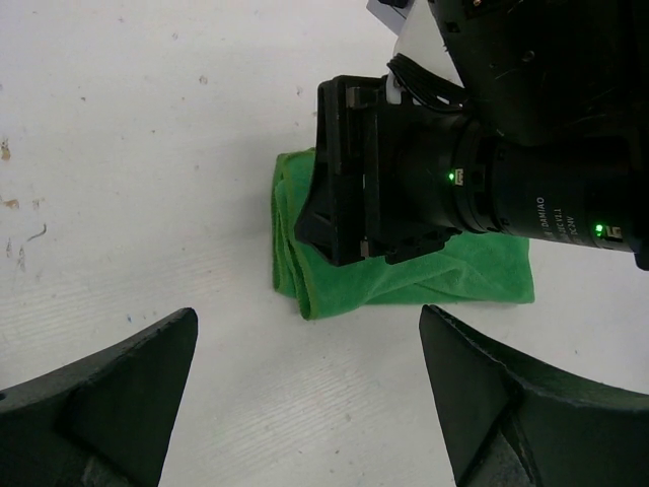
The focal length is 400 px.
Along the camera's viewing axis, pixel x=451, y=281 is 37.4 centimeters out.
Pixel x=44, y=198 is at a depth of 29.5 centimeters.
The estimated depth of pixel x=380, y=246 from the camera is 21.5 centimeters.
Relative to the camera, pixel x=487, y=464 sits at a depth of 8.9 centimeters.
The picture puts pixel x=167, y=89 at a depth of 34.2 centimeters.
From the camera's viewpoint, the closer of pixel x=617, y=323 and pixel x=366, y=211 is pixel x=366, y=211.
